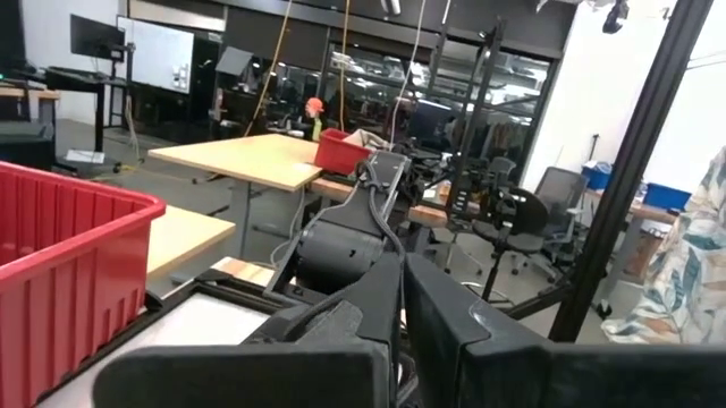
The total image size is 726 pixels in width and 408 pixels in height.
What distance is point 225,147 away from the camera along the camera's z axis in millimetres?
2309

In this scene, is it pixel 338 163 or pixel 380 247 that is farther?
pixel 338 163

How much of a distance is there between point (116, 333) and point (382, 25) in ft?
13.35

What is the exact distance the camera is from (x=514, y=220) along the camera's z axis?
2230mm

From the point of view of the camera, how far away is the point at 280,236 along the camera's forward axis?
3.28m

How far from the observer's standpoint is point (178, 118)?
438.8cm

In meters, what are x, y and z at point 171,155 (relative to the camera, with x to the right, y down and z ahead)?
(-0.991, -0.264, 1.858)

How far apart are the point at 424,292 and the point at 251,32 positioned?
4.64 m

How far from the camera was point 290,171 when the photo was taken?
207.9 cm

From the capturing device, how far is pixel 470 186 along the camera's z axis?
100.37 inches

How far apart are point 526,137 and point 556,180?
77.8 centimetres

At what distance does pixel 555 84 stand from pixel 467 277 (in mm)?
2546

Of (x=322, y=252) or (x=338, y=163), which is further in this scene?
(x=338, y=163)

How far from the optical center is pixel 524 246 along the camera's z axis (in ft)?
8.03

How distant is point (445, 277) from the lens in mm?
87

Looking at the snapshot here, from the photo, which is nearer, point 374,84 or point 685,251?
point 685,251

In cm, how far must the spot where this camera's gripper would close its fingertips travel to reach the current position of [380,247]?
20.6

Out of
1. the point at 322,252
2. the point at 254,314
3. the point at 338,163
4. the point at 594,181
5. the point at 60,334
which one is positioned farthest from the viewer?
the point at 594,181

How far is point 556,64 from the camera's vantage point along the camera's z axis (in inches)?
166.83

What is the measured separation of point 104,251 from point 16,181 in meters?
0.29

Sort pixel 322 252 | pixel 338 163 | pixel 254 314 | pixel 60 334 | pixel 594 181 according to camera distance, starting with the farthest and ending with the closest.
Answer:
pixel 594 181 > pixel 338 163 > pixel 254 314 > pixel 60 334 > pixel 322 252

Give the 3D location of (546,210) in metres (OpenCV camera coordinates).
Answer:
(1.086, 0.015, 2.212)

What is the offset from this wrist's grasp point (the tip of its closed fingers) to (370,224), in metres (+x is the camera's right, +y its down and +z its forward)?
(-0.007, -0.003, 0.231)

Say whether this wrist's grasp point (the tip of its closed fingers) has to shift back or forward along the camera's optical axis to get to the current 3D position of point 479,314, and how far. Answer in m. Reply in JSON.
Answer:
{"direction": "back", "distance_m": 0.042}

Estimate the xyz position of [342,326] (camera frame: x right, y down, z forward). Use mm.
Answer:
(-4, 21, 64)

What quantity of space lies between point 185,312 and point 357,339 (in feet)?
2.50

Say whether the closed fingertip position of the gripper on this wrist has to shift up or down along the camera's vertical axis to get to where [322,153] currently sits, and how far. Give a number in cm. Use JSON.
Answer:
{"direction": "up", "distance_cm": 36.2}
